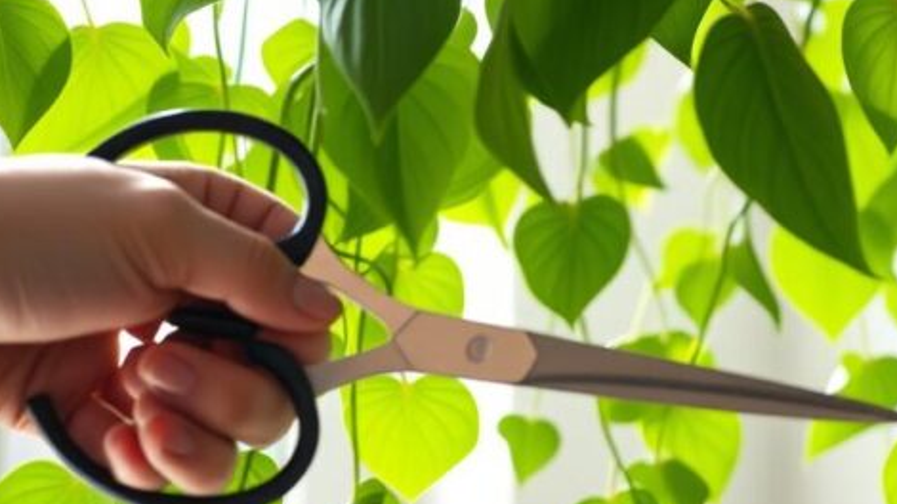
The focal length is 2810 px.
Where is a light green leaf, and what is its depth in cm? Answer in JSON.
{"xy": [777, 130], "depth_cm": 56.3}
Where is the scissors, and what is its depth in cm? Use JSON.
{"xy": [403, 344], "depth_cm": 67.8}
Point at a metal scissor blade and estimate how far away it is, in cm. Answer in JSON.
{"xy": [684, 386], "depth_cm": 67.4}
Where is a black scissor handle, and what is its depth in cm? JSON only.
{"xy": [218, 325], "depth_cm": 67.6}
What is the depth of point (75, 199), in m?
0.63
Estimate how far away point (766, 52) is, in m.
0.57
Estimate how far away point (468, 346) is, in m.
0.68
